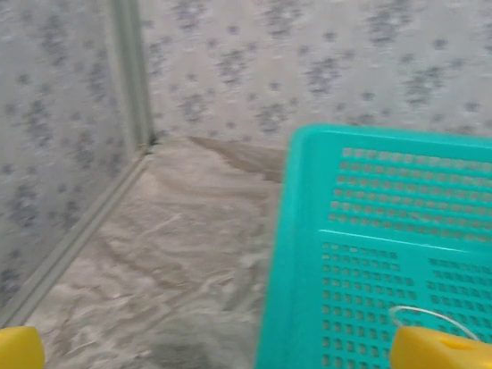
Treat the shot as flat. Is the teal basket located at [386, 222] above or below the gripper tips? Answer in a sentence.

The teal basket located at [386, 222] appears above the gripper tips in the shot.

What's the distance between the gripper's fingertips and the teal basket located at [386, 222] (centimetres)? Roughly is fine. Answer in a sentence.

Measured from the fingertips, the teal basket is 31 cm away.

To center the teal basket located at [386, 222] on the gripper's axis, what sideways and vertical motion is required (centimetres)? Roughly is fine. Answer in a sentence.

Aligning the claw with the teal basket located at [386, 222] in the tool frame takes 17 cm right and 8 cm down.

